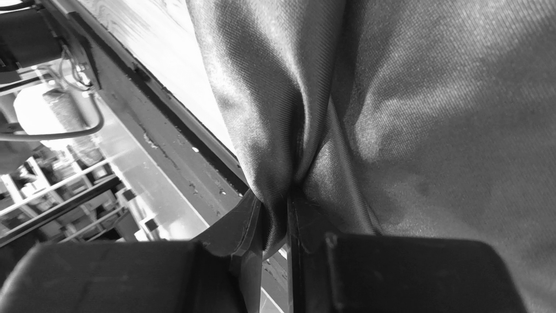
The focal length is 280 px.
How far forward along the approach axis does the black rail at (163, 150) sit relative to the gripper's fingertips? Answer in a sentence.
The approach-axis offset between the TCP and the black rail at (163, 150) is 11.9 cm.
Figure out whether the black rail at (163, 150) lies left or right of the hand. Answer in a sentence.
To line up with the black rail at (163, 150), the gripper must shift left.
